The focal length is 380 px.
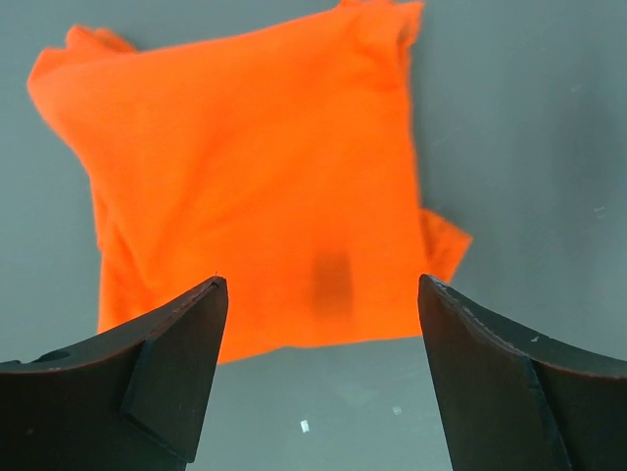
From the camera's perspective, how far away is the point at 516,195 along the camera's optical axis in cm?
25.4

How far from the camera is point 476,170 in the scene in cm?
25.6

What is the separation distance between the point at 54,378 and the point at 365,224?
0.182 meters

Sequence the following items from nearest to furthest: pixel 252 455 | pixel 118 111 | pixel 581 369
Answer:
pixel 581 369, pixel 118 111, pixel 252 455

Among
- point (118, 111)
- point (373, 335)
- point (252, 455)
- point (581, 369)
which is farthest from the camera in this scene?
point (252, 455)

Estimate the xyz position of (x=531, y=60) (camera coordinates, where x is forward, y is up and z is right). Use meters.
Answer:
(0.258, 0.120, 0.145)

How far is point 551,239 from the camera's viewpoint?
0.829ft

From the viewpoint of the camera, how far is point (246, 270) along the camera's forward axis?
21.5cm

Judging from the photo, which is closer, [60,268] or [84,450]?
[84,450]

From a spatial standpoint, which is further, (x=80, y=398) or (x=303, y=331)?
(x=303, y=331)

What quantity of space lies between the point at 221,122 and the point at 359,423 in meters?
0.206

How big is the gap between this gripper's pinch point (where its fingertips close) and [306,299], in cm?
6.9

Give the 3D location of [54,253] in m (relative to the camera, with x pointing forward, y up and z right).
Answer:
(0.259, -0.012, -0.180)

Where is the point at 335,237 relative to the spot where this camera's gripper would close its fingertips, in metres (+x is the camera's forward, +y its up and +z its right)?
(0.071, 0.018, 0.009)

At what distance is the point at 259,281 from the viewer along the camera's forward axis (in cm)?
21.5

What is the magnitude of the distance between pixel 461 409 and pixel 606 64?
274mm

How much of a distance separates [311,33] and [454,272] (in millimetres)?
169

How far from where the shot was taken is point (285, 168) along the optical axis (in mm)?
222

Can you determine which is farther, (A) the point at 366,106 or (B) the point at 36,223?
(B) the point at 36,223

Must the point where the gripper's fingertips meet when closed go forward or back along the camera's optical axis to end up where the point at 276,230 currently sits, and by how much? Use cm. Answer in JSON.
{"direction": "forward", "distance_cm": 7.0}

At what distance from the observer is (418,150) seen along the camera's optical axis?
0.257 meters

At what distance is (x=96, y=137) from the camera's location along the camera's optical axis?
0.649ft

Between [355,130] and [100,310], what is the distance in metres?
0.179

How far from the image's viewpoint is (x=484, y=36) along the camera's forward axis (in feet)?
0.850

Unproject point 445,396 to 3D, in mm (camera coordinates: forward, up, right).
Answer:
(115, -49, 38)

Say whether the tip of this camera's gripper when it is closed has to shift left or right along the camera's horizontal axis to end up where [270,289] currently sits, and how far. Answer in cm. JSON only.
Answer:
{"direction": "left", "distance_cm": 2.8}

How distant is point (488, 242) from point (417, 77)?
12.1 cm
